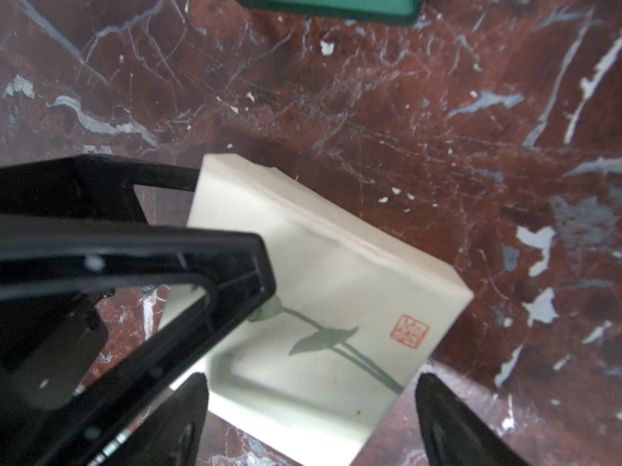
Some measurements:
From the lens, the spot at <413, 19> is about 0.096 m away.
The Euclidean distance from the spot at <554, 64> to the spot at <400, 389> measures 0.109 m.
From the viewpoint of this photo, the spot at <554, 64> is 0.086 m away.
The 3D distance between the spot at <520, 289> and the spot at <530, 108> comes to 0.060 m.
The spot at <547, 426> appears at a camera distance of 0.100 m.
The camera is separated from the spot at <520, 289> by 0.098 m.
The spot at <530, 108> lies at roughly 0.089 m from the camera.
